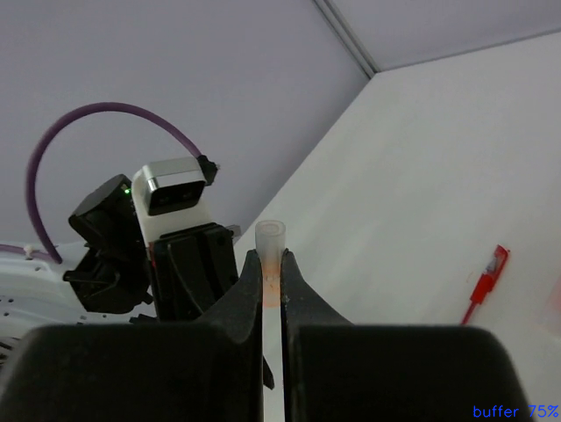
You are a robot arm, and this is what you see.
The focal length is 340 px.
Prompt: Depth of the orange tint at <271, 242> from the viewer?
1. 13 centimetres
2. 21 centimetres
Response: 1.

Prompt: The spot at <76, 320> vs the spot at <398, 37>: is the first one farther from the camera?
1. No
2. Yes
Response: 1.

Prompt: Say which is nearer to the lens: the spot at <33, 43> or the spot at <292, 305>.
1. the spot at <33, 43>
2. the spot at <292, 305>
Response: 2.

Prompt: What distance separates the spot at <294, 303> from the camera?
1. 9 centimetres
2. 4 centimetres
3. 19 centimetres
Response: 1.

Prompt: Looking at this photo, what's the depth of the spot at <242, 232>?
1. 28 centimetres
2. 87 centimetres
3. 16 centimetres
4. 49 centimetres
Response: 2.

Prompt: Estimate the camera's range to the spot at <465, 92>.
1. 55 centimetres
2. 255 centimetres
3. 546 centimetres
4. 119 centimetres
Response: 1.

